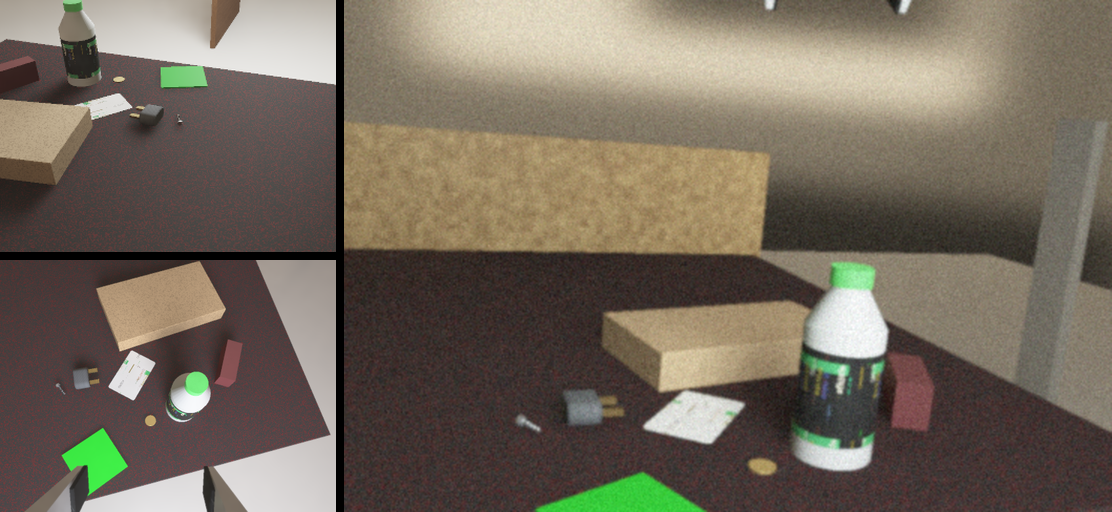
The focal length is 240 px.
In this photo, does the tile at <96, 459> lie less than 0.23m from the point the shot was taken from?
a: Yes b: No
b
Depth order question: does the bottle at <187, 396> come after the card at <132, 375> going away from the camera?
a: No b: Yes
a
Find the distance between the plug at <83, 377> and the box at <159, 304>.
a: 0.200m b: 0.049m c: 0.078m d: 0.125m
a
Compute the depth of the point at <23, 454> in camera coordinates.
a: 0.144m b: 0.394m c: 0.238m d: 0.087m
b
